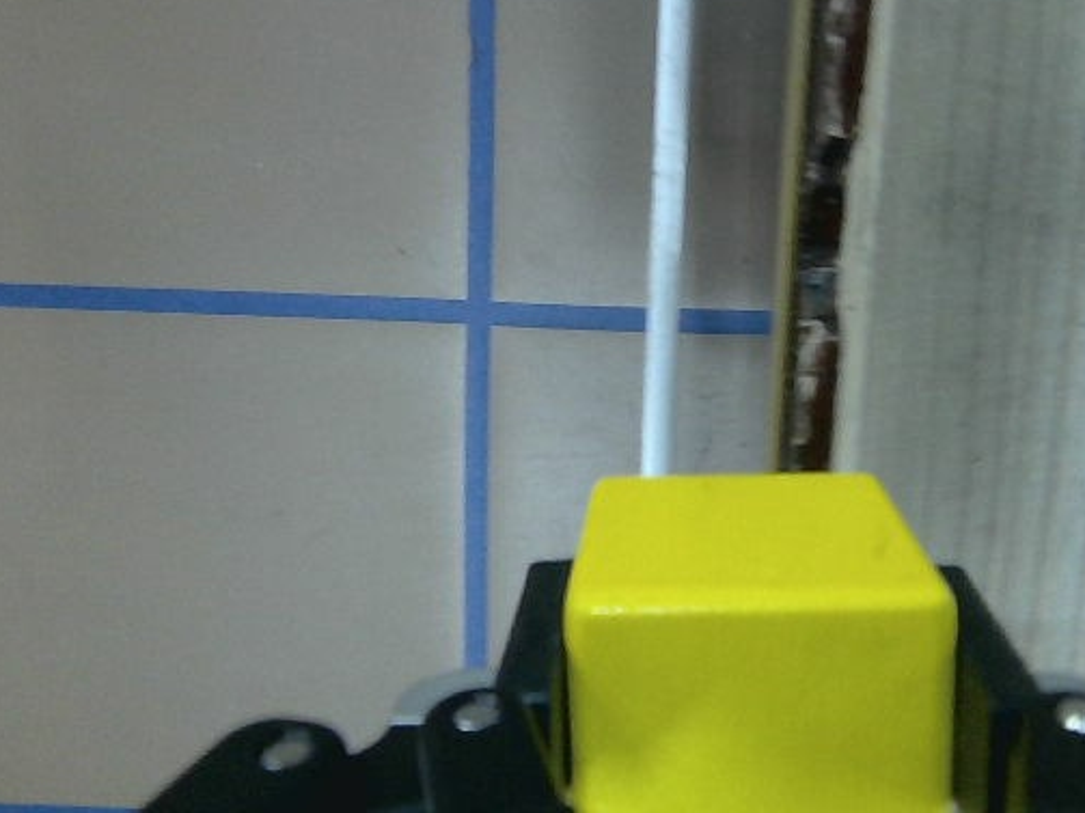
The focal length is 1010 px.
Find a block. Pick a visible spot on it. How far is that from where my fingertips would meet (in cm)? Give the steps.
Where the fingertips would meet: at (733, 538), depth ≈ 15.9 cm
Block: at (760, 619), depth ≈ 13.1 cm
Forward = object depth - fingertip depth = 13.1 - 15.9 = -2.8 cm
Right of the fingertips ≈ 0.2 cm
Down from the fingertips ≈ 0.4 cm
Straight-line distance = √(forward² + right² + down²) = √((-2.8)² + 0.2² + 0.4²) = 2.8 cm
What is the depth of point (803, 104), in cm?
21.3
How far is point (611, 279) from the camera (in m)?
0.405
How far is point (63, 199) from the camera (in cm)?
40.2
